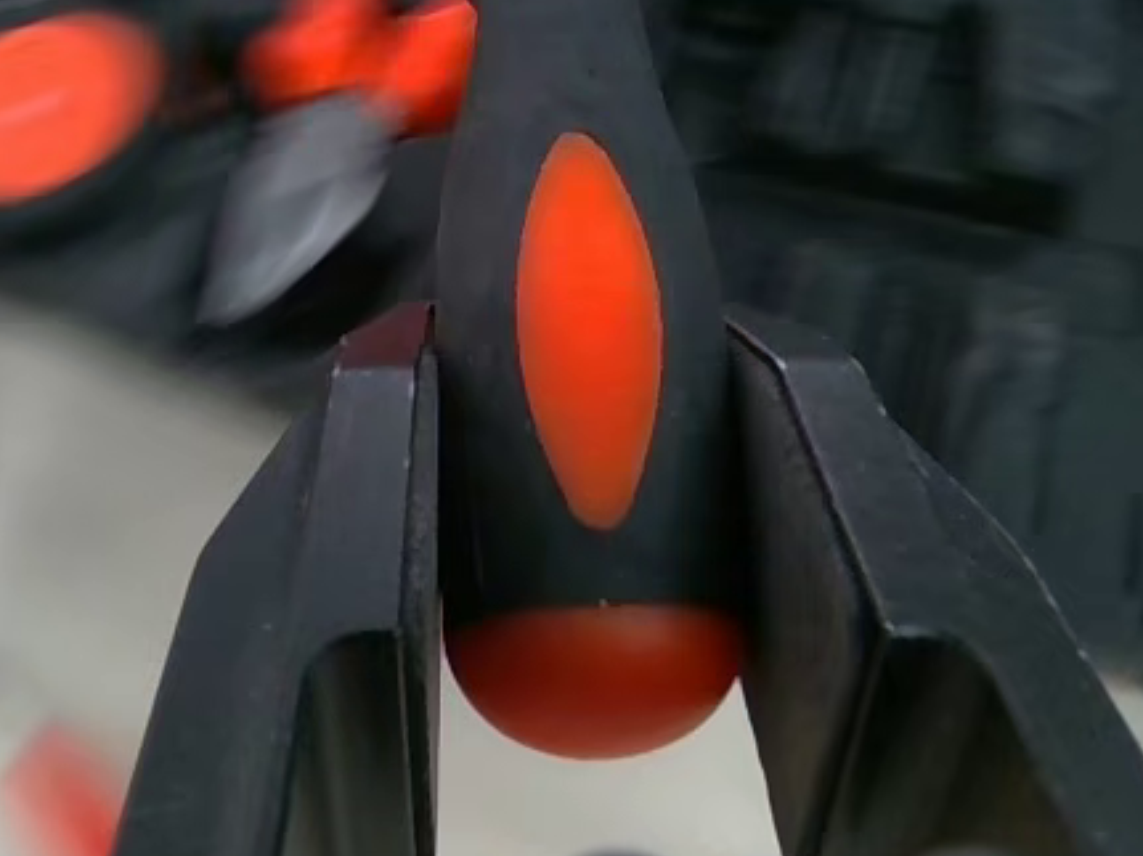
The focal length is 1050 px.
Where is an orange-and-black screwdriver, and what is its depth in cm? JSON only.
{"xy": [579, 321], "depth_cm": 7.5}
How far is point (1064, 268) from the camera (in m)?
0.18
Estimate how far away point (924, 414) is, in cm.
15.8
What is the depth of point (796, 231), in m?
0.18
